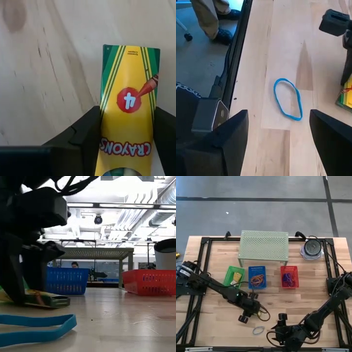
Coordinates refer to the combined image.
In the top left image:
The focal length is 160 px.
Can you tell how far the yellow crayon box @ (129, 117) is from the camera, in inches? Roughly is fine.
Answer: 3 in
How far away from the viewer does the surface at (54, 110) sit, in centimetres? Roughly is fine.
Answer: 11 cm
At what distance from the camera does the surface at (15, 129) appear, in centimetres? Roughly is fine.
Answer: 11 cm
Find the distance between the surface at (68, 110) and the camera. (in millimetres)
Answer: 104 mm
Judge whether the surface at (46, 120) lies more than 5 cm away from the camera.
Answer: Yes
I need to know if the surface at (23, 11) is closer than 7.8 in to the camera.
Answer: Yes
